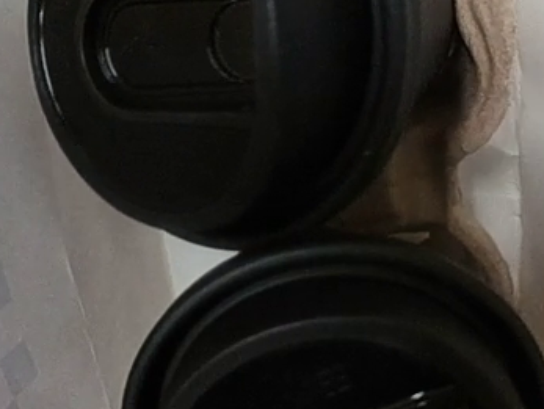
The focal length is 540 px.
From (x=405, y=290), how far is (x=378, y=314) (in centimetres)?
1.0

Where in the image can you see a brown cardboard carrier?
(466, 101)

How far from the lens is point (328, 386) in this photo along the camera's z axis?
3.23 inches

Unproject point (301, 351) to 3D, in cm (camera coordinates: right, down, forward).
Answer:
(0.4, 2.3, 8.1)

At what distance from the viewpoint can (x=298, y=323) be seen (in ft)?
0.265

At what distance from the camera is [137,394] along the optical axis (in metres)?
0.097

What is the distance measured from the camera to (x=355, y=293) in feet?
0.281

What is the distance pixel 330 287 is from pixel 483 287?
0.028 metres

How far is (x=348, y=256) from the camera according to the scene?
0.298ft

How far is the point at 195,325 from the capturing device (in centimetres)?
9.4

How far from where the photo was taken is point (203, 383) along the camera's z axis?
0.082 m

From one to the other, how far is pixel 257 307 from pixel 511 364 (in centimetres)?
4.8

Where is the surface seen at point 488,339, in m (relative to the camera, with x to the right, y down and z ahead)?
(0.038, 0.024, 0.089)

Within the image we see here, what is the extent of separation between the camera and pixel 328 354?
8.1 centimetres
